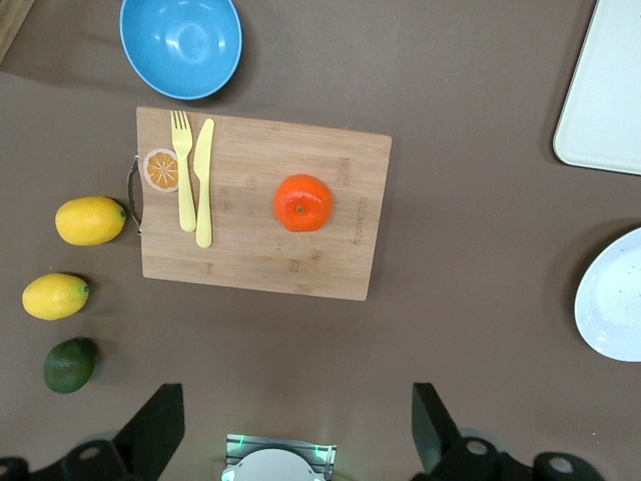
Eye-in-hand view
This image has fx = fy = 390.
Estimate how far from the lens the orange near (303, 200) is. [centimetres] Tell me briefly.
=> About 47.4 cm from the camera.
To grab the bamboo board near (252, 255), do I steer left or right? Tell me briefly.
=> The bamboo board near (252, 255)? left.
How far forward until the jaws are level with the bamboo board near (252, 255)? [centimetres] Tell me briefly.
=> The bamboo board near (252, 255) is 39.7 cm ahead.
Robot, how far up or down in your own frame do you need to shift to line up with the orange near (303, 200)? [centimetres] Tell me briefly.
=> Estimate: 8.8 cm up.
